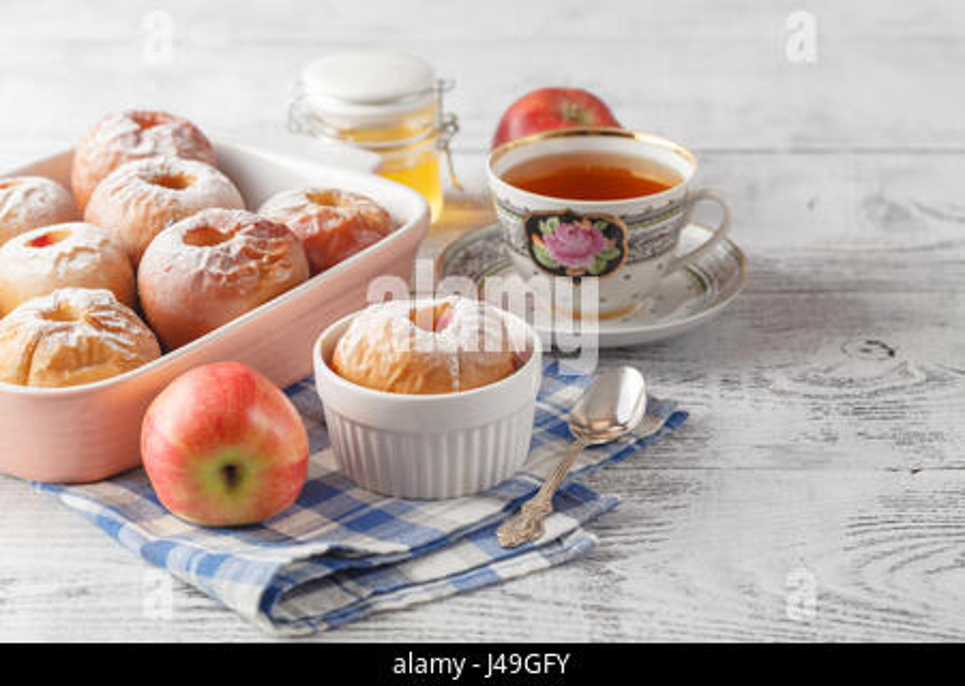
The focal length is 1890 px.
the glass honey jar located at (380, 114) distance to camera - 1.030 m.
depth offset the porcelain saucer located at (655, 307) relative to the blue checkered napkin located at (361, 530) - 0.182 m.
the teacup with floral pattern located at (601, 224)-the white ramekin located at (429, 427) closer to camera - The white ramekin.
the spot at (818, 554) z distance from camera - 0.767 m.
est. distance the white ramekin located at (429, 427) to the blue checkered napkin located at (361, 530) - 0.050 m.
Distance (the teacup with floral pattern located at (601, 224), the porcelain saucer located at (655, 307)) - 0.071 m.
